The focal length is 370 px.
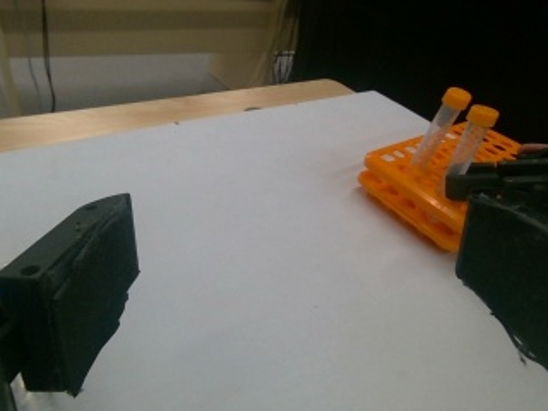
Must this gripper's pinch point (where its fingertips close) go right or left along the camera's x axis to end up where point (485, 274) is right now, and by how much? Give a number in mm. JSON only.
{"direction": "right", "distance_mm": 45}

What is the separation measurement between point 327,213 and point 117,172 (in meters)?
0.209

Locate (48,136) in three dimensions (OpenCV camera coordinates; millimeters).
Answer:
(-252, -78, 400)

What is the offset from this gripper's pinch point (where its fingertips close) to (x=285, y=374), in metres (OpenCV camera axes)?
(0.001, 0.100, 0.121)

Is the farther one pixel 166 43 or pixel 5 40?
pixel 166 43

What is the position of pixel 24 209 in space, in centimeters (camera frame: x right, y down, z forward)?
(-20.1, 0.3, 28.8)

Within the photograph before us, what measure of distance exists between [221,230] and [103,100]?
1703 mm

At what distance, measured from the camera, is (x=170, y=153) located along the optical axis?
394mm

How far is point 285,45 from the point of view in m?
1.834

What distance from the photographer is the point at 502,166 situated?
32.8 cm

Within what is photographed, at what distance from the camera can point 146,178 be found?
1.154 ft

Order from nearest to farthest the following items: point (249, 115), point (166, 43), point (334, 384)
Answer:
point (334, 384) < point (249, 115) < point (166, 43)

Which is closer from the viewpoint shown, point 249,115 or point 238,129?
point 238,129

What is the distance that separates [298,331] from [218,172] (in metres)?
0.191

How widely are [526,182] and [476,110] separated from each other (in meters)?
0.070

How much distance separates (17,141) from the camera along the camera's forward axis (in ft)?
1.255

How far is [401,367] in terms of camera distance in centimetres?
25.7

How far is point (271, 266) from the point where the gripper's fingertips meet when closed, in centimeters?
19.3

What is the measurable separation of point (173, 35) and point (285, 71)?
58.2cm

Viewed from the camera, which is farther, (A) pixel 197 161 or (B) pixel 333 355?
(A) pixel 197 161

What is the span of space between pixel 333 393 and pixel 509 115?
1082mm

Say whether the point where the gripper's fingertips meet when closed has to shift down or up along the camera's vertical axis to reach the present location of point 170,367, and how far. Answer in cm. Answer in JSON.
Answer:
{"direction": "down", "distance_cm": 9.1}

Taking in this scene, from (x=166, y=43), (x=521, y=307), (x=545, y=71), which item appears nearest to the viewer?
(x=521, y=307)

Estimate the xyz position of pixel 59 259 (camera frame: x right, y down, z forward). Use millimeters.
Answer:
(-39, 10, 65)

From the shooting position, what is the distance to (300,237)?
337 mm

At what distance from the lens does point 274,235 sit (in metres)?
0.331

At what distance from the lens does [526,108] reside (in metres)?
1.007
